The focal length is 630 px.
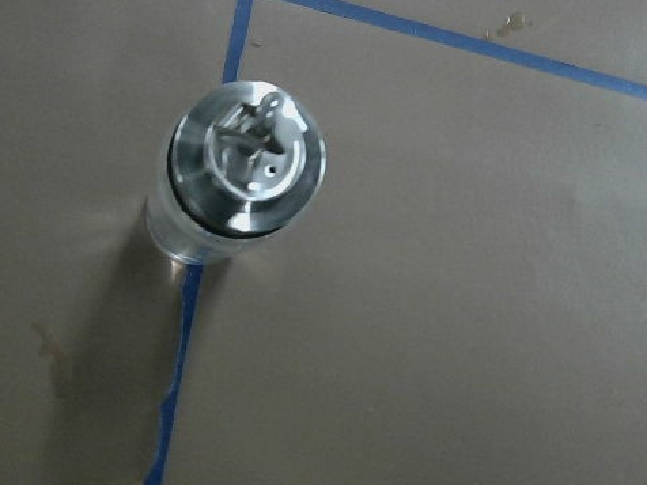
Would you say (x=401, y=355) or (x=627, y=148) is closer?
(x=401, y=355)

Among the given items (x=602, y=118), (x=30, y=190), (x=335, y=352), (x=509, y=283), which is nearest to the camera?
(x=30, y=190)

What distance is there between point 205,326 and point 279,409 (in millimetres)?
65

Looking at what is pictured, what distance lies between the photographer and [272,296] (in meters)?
0.37

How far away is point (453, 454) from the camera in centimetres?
40.6

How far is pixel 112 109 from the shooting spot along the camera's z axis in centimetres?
34.8

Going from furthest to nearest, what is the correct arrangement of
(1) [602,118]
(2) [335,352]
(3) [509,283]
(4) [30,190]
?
(1) [602,118]
(3) [509,283]
(2) [335,352]
(4) [30,190]

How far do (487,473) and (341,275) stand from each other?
0.16 m

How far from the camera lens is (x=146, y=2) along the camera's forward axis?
356 millimetres

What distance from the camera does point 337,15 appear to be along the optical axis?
0.39 meters

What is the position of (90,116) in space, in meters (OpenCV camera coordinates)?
(-0.132, -0.071, 0.344)

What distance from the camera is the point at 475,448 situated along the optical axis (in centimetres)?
41.1

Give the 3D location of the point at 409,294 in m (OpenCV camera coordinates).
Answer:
(0.054, 0.032, 0.402)

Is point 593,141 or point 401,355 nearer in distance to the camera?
point 401,355

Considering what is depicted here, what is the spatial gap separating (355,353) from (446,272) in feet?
0.26

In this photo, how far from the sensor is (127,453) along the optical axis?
0.34 metres

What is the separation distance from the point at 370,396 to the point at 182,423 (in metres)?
0.11

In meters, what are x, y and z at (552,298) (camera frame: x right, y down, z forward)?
(0.152, 0.037, 0.435)

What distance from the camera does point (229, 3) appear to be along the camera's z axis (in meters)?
0.37

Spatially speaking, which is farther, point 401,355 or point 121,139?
point 401,355

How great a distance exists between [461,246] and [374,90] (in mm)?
115

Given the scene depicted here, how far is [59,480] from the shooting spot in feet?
1.09

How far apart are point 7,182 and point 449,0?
0.30m
